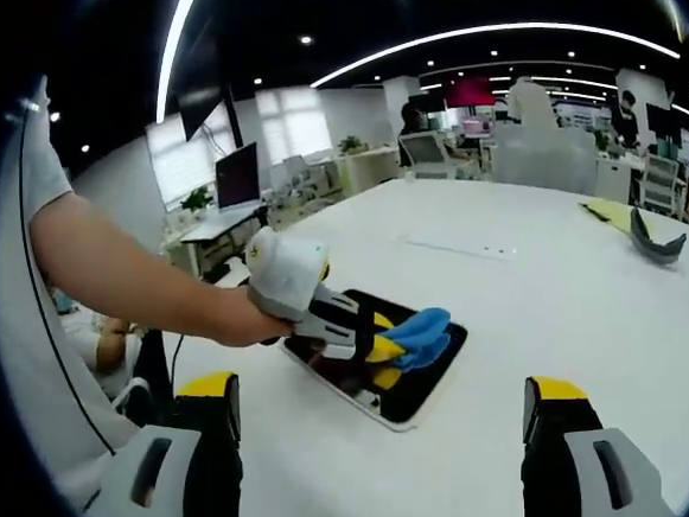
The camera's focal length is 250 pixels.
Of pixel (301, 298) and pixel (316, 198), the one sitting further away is pixel (316, 198).
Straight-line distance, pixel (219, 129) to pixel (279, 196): 1.73 m.
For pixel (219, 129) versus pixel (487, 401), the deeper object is pixel (219, 129).
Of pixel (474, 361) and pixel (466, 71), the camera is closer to pixel (474, 361).
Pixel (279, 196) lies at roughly 4.14 m from the camera.
